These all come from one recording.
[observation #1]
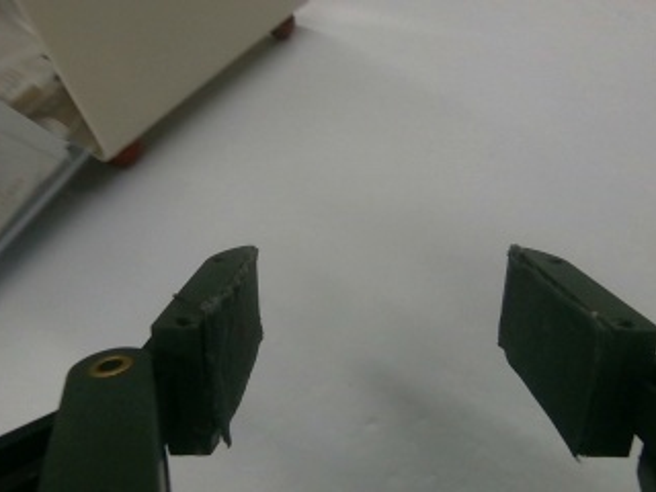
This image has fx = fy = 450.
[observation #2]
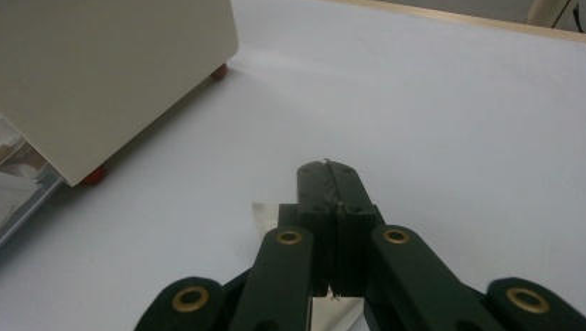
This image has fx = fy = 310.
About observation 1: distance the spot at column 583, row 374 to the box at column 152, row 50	180 mm.
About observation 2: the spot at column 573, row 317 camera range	51 mm.
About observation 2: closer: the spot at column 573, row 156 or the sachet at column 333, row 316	The sachet at column 333, row 316.
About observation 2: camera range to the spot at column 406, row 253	67 mm.
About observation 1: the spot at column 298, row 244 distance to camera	171 mm.
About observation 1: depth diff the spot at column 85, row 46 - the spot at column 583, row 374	81 mm.
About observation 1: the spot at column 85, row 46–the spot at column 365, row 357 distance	140 mm.
